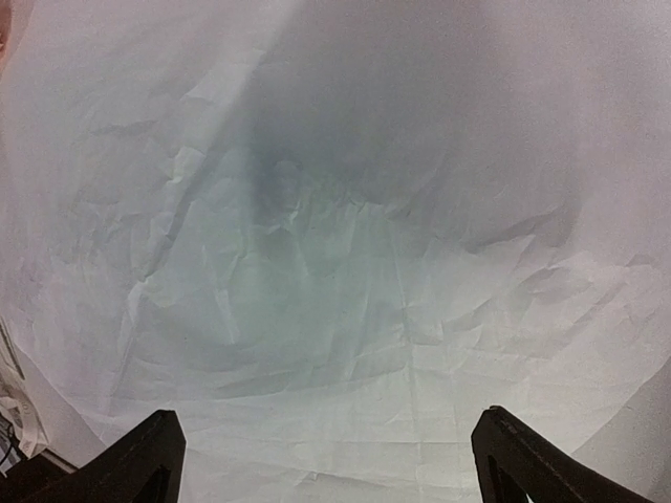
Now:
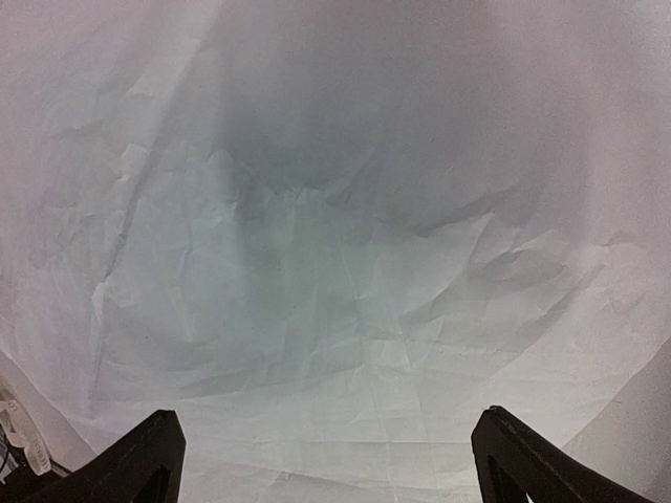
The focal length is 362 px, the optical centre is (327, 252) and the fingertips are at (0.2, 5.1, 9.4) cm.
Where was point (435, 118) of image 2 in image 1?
[491, 147]
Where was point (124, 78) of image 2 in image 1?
[181, 81]
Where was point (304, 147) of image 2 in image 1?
[370, 164]
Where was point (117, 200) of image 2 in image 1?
[166, 201]
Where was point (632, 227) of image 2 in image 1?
[650, 251]
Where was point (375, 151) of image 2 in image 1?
[437, 173]
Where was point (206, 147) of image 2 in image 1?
[269, 156]
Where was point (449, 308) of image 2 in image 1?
[489, 317]
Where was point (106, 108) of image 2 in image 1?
[159, 109]
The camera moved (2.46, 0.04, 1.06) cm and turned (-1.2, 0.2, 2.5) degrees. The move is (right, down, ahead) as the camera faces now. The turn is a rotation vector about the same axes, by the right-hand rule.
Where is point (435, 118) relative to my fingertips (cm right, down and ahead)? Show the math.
Same point in image 1: (491, 147)
Lens distortion: too large to triangulate
Depth ~ 12.4 cm
Right of the camera ~ 4.0 cm
Down from the camera ~ -4.9 cm
From the fingertips = (right, down, depth) - fingertips = (4.0, -4.9, 12.4) - (0.2, 5.1, 9.4) = (3.8, -10.0, 3.0) cm
Would closing now pinch that exact spot? no
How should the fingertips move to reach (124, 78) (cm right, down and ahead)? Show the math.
Same point in image 1: (181, 81)
Lens distortion: too large to triangulate
Depth ~ 15.6 cm
Right of the camera ~ -10.8 cm
Down from the camera ~ -9.2 cm
From the fingertips = (right, down, depth) - fingertips = (-10.8, -9.2, 15.6) - (0.2, 5.1, 9.4) = (-11.0, -14.3, 6.2) cm
Would closing now pinch that exact spot? no
